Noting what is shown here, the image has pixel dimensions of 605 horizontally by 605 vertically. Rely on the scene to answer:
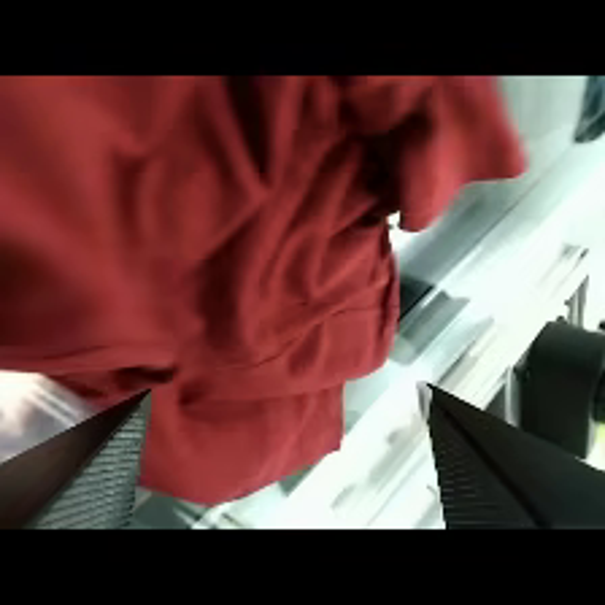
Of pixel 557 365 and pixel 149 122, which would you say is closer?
pixel 149 122

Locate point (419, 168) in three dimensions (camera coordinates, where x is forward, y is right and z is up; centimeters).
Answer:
(40.1, 8.5, 8.9)

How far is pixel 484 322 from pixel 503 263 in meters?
0.059

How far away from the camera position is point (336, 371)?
421mm

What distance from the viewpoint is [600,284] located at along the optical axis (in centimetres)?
85.5

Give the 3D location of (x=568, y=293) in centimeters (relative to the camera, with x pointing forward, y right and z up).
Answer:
(72.2, 31.9, 2.2)

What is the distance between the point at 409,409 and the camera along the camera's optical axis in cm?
52.8

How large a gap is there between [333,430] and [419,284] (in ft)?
0.476

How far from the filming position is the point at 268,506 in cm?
41.6

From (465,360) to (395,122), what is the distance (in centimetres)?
27.3

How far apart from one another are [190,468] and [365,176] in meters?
0.204

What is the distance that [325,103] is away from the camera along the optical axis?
361mm

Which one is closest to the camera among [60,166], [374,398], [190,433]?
[60,166]

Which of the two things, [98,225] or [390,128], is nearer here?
[98,225]

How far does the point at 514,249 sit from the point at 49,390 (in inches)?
18.87

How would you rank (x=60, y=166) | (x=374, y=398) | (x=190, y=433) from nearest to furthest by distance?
(x=60, y=166), (x=190, y=433), (x=374, y=398)

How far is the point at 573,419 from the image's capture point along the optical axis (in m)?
0.652

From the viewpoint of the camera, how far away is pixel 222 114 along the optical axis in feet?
1.001

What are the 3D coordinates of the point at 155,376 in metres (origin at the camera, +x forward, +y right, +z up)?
(0.320, -0.063, -0.031)

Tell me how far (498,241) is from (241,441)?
1.136 ft

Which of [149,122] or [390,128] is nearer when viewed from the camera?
[149,122]

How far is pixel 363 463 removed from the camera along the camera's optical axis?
0.492 m

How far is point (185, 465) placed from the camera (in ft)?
1.126
